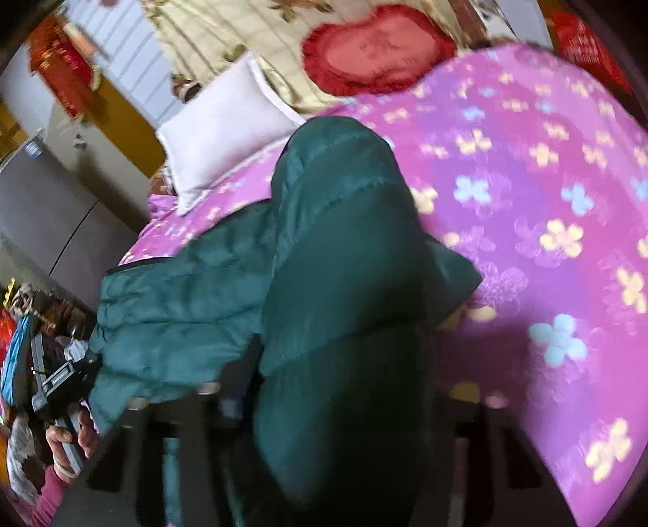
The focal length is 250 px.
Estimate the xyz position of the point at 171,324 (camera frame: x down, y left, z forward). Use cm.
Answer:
(3.3, 9.8, 15.1)

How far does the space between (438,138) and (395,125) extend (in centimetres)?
9.2

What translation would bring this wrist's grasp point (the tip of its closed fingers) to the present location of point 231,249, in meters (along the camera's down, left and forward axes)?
(-0.056, 0.058, 0.039)

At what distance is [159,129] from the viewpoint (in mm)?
642

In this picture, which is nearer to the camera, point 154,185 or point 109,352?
point 109,352

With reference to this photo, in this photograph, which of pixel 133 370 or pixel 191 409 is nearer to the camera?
pixel 191 409

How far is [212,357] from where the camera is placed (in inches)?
5.00

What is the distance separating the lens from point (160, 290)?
173 millimetres

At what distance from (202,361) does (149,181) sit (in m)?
1.53

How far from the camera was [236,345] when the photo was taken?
12.8 centimetres

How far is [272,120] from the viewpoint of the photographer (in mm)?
519

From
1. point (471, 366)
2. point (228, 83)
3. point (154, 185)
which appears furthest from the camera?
point (154, 185)

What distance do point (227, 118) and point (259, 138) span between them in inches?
4.69

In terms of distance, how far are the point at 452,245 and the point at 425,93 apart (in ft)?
1.47

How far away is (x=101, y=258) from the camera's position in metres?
1.01

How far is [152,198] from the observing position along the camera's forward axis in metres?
0.73

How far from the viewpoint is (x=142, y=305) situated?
0.17 m

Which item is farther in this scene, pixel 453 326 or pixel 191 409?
pixel 453 326

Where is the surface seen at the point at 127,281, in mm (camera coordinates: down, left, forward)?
(5, 225, 240)

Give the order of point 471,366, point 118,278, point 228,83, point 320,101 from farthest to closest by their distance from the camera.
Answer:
point 320,101 → point 228,83 → point 118,278 → point 471,366

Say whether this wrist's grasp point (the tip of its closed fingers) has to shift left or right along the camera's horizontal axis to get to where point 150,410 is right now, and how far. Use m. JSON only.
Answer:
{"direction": "left", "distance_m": 0.057}

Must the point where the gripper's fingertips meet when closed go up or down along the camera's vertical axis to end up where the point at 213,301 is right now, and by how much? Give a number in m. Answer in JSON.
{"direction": "up", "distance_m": 0.021}

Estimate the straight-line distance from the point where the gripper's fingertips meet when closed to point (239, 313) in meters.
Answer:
0.05

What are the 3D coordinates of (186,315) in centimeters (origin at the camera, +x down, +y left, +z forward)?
(2.6, 8.6, 15.1)

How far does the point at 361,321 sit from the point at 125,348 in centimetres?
18.1

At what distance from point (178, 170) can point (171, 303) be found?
0.63m

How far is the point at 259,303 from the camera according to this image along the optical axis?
13.8 cm
